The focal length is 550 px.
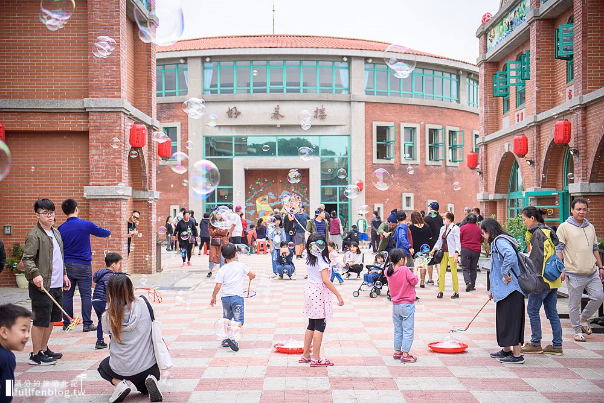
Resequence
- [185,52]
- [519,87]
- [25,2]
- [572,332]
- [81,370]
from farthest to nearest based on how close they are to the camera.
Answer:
[185,52] > [519,87] > [25,2] > [572,332] > [81,370]

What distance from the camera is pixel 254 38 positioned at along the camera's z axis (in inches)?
1453

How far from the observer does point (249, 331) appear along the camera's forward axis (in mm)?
8688

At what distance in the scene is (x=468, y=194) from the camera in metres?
37.1

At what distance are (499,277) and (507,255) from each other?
307 mm

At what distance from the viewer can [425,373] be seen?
637 centimetres

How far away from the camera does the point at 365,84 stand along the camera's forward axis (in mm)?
32781

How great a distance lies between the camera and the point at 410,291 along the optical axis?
6883 millimetres

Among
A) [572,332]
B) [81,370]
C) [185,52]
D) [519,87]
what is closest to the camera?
[81,370]

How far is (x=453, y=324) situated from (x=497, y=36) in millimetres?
15843

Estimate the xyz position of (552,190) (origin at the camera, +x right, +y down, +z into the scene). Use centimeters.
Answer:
(777, -33, 1716)

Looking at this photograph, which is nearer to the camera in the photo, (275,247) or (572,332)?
(572,332)

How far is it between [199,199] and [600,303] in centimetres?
2580

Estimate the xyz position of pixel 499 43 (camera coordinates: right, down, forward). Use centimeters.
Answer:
(751, -602, 2100)

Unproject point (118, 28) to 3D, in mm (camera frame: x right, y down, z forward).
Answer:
(-4602, -4360, 13883)

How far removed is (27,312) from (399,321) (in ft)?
14.6

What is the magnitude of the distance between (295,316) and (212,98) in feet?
77.0

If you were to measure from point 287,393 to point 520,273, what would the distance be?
10.7 feet

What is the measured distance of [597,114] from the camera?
47.1ft

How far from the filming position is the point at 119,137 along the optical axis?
13.8m

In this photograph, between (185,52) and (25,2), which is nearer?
(25,2)

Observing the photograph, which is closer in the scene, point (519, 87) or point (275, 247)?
point (275, 247)

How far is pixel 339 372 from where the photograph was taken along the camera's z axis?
6.41 metres
